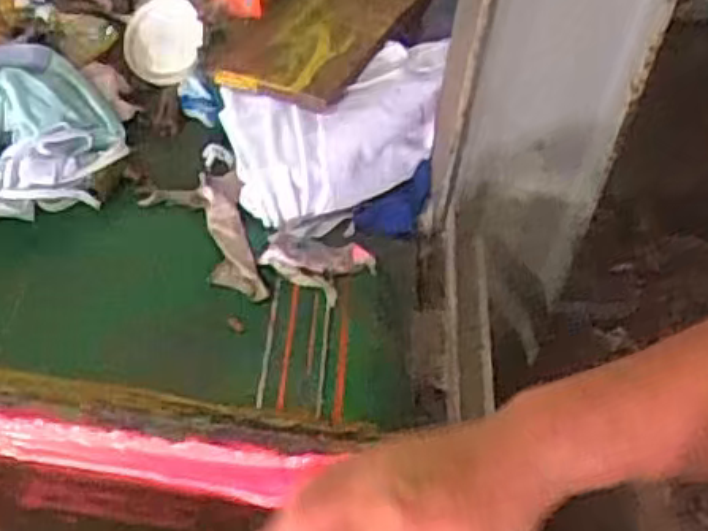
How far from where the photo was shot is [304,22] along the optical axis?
3.278ft

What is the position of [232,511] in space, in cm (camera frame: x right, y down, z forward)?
(-8.6, 17.4, 65.6)

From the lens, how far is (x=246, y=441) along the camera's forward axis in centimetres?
66.3

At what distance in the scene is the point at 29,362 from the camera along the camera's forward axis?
2.682ft

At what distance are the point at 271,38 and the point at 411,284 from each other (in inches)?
12.16

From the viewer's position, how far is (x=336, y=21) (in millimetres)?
1008

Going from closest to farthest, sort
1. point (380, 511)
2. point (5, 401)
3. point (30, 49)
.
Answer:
point (380, 511) → point (5, 401) → point (30, 49)

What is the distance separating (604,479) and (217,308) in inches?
16.39

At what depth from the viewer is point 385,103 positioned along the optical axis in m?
0.877

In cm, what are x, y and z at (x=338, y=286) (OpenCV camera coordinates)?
(-1.4, 1.8, 81.5)

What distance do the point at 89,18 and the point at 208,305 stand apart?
1.318 ft

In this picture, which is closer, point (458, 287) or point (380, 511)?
point (380, 511)

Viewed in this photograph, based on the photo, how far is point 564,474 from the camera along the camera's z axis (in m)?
0.503

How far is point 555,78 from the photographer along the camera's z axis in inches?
32.94

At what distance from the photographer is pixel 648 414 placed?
506 millimetres

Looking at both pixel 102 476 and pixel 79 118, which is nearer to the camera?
pixel 102 476

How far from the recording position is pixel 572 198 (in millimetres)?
938

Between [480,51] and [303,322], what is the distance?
0.889 feet

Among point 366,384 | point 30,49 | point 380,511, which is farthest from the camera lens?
point 30,49

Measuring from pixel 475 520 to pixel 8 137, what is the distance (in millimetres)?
593

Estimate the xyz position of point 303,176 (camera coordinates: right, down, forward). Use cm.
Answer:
(-4.6, -8.1, 84.8)

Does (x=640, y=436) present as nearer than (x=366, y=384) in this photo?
Yes
